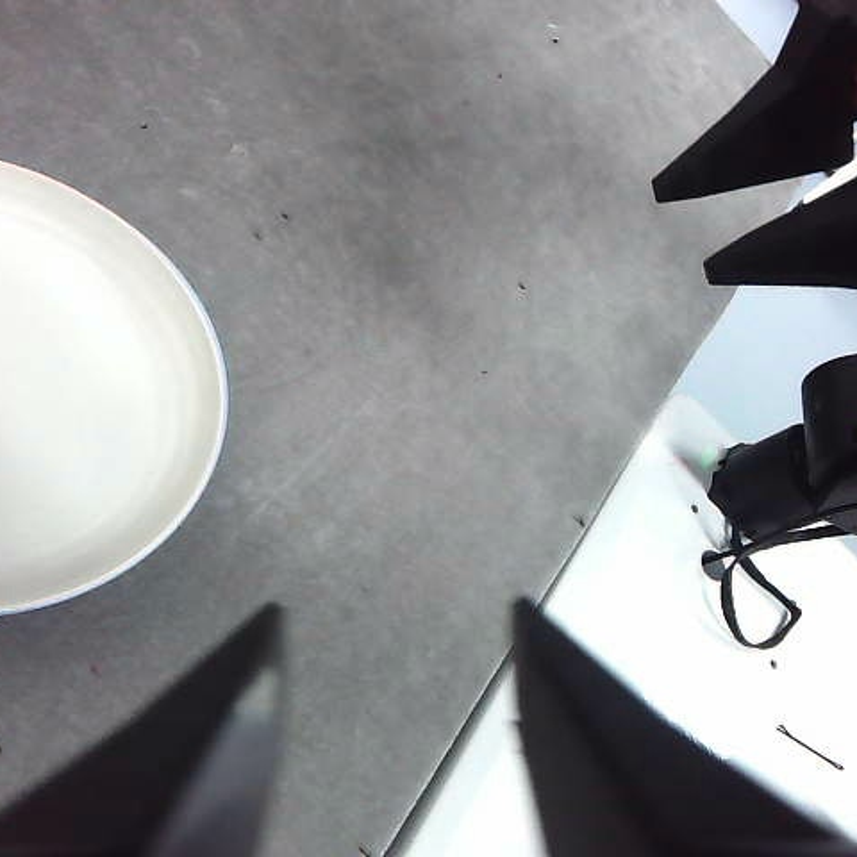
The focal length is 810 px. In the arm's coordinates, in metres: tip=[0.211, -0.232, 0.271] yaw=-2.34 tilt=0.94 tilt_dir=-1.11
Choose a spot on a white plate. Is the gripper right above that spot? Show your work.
White plate: pixel (24, 393)
Going straight down, the gripper lands at: (146, 787)
Offset right in the image ≈ -0.076 m
Offset up in the image ≈ 0.146 m
Image right, in the arm's axes = (cos(yaw), sin(yaw)) = (cos(-2.34), sin(-2.34)) = (-0.696, -0.718)
Image up, in the arm's axes = (-sin(yaw), cos(yaw)) = (0.718, -0.696)
Move = offset right × image right + offset up × image up = -0.076 × (-0.696, -0.718) + 0.146 × (0.718, -0.696) = (0.158, -0.047) m
New position = tip + move = (0.211, -0.232) + (0.158, -0.047) = (0.369, -0.279) m
Distance to move = √(0.158² + (-0.047)²) = 0.165 m
Lined up (within 0.02 m)? 0.165 ≥ 0.02, so no
